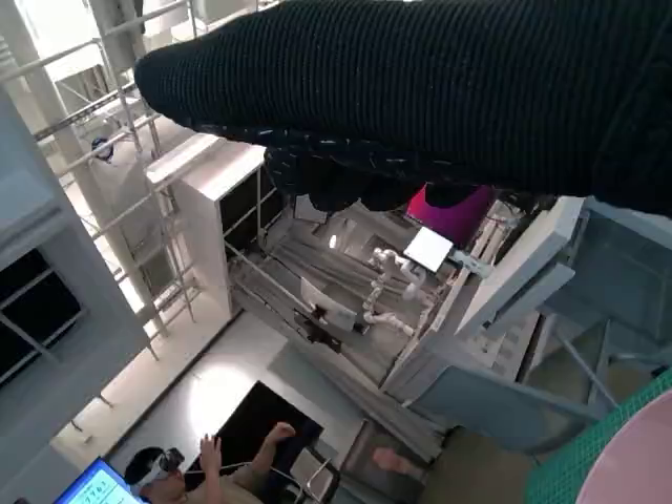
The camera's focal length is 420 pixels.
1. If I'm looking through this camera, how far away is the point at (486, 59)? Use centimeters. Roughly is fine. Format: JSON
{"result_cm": 6}
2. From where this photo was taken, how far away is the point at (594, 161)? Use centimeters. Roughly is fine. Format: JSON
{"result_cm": 6}
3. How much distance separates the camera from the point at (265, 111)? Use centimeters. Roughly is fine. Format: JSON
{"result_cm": 8}
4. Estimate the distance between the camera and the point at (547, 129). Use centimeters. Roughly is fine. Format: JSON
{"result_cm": 6}
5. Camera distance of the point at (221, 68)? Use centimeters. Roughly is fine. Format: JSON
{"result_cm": 8}
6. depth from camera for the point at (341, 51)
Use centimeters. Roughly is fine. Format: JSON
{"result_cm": 7}
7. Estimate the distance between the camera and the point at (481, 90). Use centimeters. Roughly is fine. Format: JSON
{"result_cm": 6}
